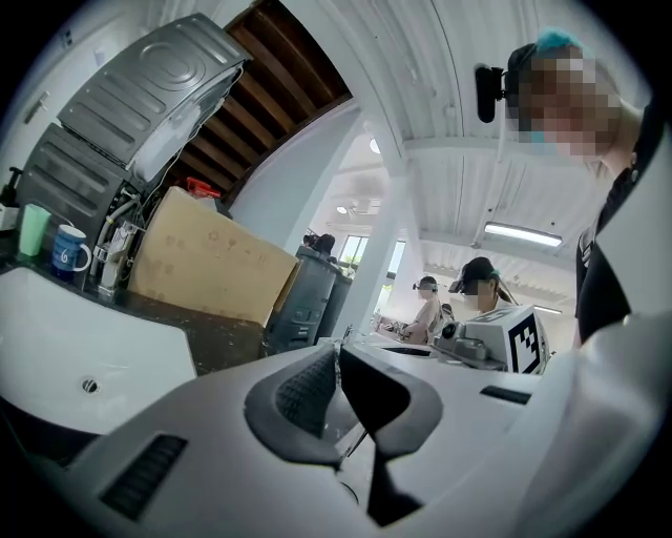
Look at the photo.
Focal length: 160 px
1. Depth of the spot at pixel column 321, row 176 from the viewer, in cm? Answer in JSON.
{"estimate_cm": 93}
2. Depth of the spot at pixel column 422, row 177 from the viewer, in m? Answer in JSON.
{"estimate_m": 1.80}
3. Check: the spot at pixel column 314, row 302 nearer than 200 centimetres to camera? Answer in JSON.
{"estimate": true}
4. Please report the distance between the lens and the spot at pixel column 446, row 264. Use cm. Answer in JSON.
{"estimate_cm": 363}
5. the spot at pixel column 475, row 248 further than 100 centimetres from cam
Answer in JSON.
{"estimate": true}
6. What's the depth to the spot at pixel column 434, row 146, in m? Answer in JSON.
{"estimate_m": 1.18}
